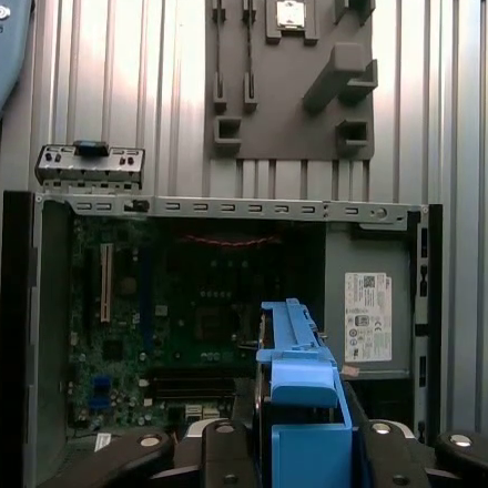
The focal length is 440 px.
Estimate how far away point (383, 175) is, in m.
0.558
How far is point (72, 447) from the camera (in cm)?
47.4
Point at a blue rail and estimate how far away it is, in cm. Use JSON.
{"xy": [296, 382], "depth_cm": 11.6}
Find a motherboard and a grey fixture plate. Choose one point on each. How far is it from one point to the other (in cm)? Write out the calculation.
Motherboard: at (170, 323), depth ≈ 49.8 cm
Grey fixture plate: at (291, 67), depth ≈ 53.8 cm
Offset in the image plane ≈ 33.6 cm
Depth offset = 53.8 - 49.8 = 4.0 cm
Straight-line distance = √(offset in the image plane² + depth offset²) = √(33.6² + 4.0²) = 33.8 cm
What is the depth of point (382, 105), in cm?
56.1
